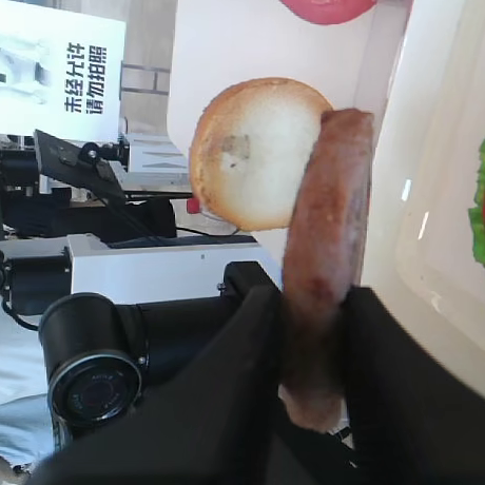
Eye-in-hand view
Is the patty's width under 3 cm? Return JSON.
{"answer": true}
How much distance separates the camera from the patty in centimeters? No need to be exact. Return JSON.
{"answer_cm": 11}
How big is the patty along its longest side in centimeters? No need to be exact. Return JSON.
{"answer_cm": 8}
